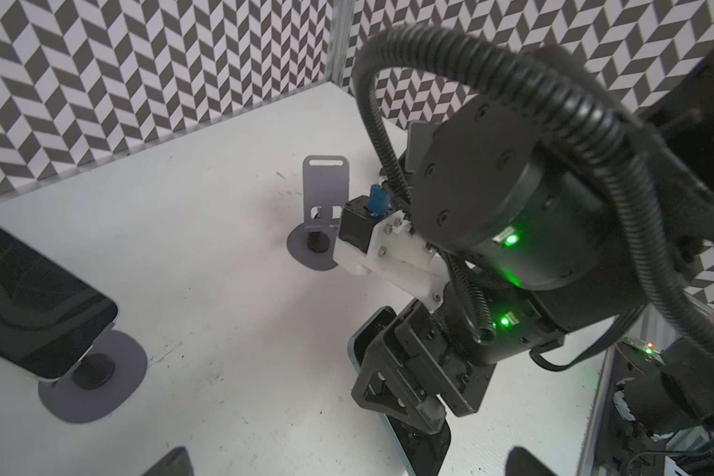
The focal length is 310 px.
Best lateral move for the gripper to clear the blue-cased phone: left.
Horizontally, the phone stand seen at [326, 190] falls on this side of the gripper in the photo: left
The vertical direction in the image that takes the gripper away from the phone stand seen at [326, 190] is down.
The phone stand seen at [326, 190] is the target; the vertical direction the blue-cased phone needs to travel in the image is up.
